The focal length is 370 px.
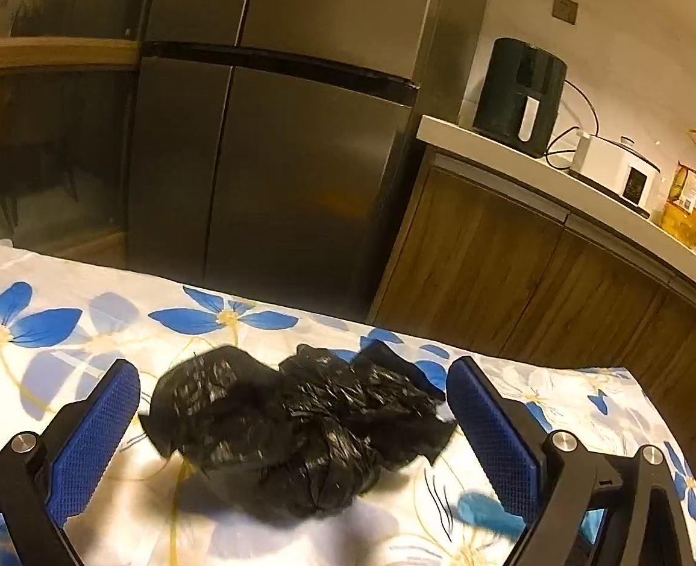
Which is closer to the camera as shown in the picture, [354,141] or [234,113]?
[354,141]

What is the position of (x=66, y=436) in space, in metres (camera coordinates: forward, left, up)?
(0.061, 0.062, -0.037)

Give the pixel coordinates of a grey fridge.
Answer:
[283, 108]

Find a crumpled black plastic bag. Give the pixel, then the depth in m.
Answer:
[295,427], 0.122 m

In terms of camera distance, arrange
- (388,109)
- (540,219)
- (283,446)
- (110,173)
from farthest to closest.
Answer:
1. (110,173)
2. (540,219)
3. (388,109)
4. (283,446)

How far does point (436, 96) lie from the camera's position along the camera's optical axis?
0.72 m

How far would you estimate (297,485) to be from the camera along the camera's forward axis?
0.390ft

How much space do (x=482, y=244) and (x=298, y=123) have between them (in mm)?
428

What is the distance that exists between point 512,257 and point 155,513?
728 mm

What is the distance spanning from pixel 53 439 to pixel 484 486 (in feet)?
0.66

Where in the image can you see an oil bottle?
(687,192)

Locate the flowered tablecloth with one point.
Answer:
(13,301)

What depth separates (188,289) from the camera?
0.26 m

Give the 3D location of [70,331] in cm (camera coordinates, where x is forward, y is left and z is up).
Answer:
(17.4, 16.1, -3.2)

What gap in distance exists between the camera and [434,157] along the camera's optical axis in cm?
69.1

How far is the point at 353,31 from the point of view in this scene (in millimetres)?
527

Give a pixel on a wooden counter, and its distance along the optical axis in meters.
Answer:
[567,254], 0.651 meters

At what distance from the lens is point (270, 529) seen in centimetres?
12.8

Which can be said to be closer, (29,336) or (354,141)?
(29,336)

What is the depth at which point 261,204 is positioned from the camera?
0.73 metres

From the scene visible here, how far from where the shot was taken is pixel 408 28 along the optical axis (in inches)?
19.46

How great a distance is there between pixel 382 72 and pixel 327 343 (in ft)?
1.60

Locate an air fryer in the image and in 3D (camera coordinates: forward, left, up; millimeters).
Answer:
[522, 96], at (795, -465, 461)
